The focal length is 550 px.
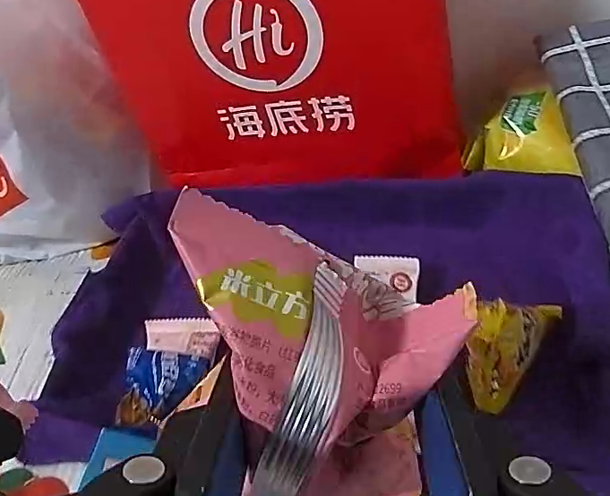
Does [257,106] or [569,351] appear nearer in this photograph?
[569,351]

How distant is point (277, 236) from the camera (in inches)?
4.40

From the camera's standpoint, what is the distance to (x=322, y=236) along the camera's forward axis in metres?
0.392

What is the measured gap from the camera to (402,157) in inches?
14.36

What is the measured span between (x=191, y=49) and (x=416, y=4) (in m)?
0.143

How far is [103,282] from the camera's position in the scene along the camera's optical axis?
1.221 feet

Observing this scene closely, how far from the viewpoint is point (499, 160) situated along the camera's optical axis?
36.0 cm

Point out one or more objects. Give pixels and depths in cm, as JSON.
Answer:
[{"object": "yellow bag", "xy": [522, 136], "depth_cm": 35.3}, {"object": "red paper bag", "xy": [271, 20], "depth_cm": 30.5}, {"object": "green label", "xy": [260, 293], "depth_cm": 10.3}]

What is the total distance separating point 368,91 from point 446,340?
254 mm

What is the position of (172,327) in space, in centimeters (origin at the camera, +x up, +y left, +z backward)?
(-5.2, 8.6, -35.0)

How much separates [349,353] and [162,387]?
0.222m

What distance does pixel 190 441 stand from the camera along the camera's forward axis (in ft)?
0.290

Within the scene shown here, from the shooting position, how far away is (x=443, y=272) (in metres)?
0.343

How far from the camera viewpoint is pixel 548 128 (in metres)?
0.348

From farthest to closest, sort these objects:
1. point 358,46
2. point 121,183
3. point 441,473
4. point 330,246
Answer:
point 121,183
point 330,246
point 358,46
point 441,473

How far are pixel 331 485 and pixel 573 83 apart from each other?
333mm

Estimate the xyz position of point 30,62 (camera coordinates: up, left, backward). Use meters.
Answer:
(0.134, 0.205, -0.355)

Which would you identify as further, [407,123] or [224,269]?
[407,123]
